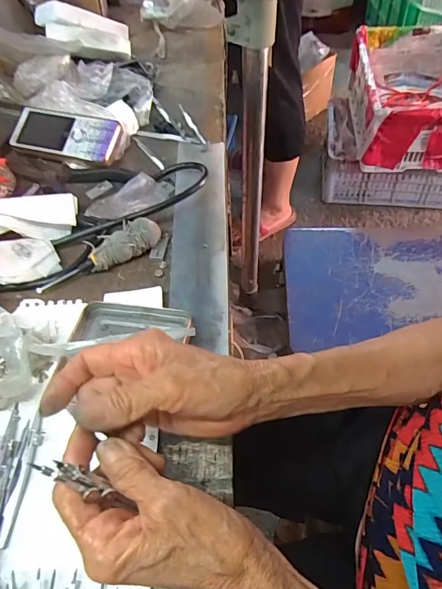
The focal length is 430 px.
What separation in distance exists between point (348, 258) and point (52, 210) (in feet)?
2.788

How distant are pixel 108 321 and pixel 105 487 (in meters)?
0.182

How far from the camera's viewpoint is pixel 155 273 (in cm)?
41.4

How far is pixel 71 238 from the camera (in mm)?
440

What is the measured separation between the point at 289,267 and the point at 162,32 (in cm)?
59.8

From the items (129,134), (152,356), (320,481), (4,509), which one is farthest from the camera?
(129,134)

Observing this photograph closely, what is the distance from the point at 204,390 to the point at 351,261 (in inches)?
38.05

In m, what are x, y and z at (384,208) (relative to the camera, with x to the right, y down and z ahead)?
(0.528, -0.272, 1.421)

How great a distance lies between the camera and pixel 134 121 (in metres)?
0.555

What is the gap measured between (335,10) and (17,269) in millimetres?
2367

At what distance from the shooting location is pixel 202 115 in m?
0.581

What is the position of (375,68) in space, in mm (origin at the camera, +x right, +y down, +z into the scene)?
(500, -718, 1477)

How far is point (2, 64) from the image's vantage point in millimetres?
643

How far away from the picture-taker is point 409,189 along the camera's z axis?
138.2 cm

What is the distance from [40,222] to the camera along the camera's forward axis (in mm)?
430

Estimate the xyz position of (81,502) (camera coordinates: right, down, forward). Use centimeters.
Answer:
(-6.8, 10.2, 20.2)

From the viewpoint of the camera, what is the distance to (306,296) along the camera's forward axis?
1061 mm

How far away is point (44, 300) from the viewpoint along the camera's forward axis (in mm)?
400

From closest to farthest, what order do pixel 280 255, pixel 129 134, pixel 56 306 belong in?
pixel 56 306, pixel 129 134, pixel 280 255

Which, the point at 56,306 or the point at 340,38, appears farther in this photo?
the point at 340,38

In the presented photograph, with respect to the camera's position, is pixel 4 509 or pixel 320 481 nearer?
pixel 4 509

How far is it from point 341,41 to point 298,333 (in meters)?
1.931

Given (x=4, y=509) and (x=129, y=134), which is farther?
(x=129, y=134)
